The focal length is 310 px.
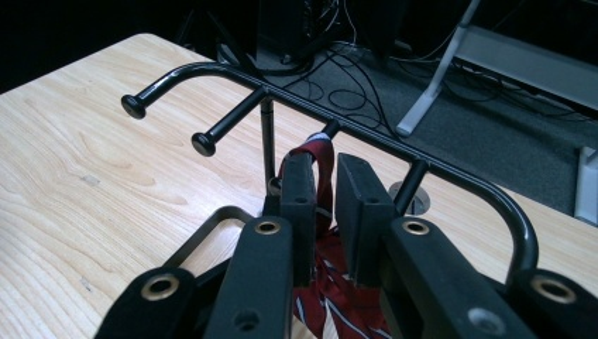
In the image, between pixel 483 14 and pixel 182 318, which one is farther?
pixel 483 14

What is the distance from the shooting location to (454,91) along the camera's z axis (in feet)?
5.407

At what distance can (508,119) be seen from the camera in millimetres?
1523

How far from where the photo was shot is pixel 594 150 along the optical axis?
1368mm

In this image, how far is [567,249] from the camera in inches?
13.09

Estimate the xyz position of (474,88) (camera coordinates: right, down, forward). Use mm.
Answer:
(975, -452, 1677)

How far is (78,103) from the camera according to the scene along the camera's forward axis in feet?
1.412

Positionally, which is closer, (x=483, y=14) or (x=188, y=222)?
(x=188, y=222)

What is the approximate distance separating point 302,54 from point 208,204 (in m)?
1.438

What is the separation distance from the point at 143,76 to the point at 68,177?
206mm

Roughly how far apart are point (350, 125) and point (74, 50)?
1.158 m

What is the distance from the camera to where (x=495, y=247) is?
12.85 inches

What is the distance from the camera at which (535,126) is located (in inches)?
59.29

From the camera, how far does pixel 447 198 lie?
1.197 feet

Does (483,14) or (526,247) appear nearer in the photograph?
(526,247)

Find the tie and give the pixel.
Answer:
(322,150)

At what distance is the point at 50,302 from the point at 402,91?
5.369ft

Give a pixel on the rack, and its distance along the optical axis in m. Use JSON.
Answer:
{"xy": [233, 72], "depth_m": 0.173}

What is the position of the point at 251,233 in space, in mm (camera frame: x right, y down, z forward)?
(-10, 14, 70)
